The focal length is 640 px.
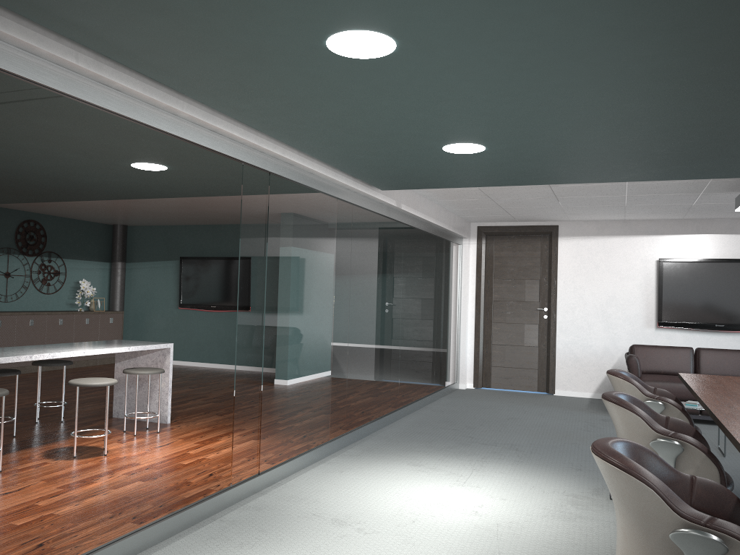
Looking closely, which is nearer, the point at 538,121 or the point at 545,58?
the point at 545,58

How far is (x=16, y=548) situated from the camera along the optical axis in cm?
281

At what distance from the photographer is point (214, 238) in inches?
394

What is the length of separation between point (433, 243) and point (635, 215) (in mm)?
2383

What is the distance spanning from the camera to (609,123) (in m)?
3.13

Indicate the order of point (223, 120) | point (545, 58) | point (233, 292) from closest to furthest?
point (545, 58) < point (223, 120) < point (233, 292)

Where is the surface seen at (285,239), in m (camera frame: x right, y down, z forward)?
(-0.53, -0.24, 4.01)

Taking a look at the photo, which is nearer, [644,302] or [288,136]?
[288,136]

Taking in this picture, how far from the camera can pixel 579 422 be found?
6.24m

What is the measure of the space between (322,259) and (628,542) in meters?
3.14

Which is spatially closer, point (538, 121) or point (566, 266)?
point (538, 121)

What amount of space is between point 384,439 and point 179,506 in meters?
2.13

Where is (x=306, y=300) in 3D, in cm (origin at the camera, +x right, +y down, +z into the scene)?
(-42, 15, 430)

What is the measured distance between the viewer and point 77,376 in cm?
848

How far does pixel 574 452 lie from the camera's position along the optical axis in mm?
4958

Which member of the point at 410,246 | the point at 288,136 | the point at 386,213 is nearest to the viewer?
the point at 288,136

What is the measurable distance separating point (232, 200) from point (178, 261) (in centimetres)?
326

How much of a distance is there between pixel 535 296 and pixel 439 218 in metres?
2.01

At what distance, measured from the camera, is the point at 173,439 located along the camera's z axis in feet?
16.4

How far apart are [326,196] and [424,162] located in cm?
80

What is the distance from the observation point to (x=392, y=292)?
19.4 ft

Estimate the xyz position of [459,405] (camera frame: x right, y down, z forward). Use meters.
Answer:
(0.98, 1.40, 7.02)

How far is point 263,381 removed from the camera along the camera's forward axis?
3.79 metres
